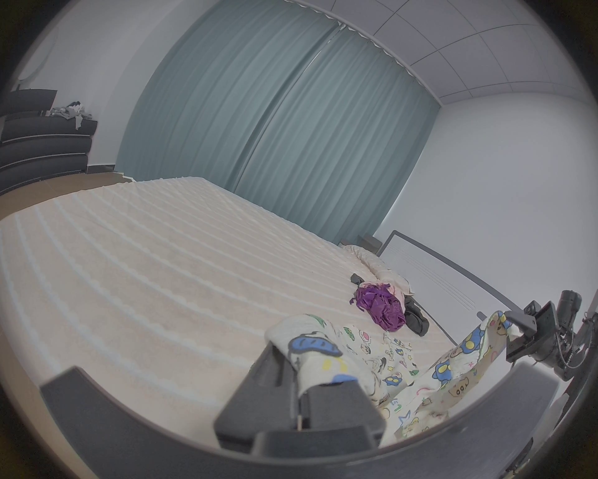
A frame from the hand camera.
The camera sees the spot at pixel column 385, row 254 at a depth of 64.3 in.
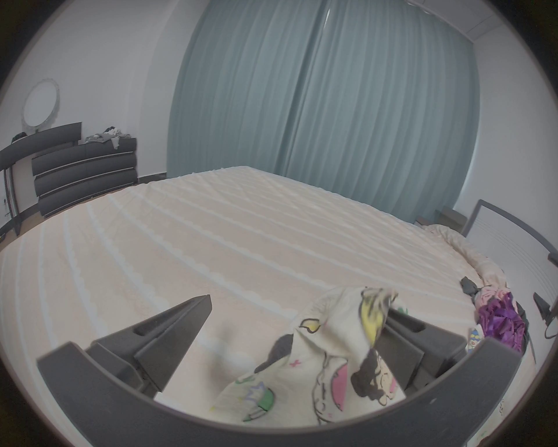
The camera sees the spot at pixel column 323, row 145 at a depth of 44.3 in.
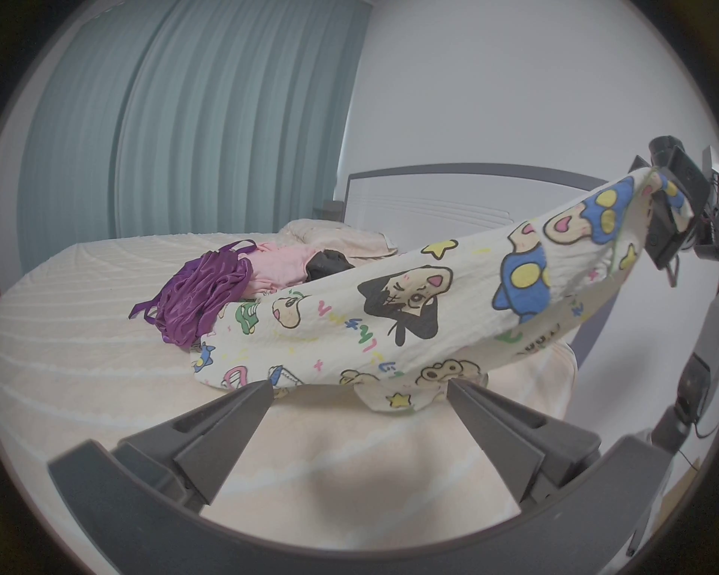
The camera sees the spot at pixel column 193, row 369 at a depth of 7.7 in.
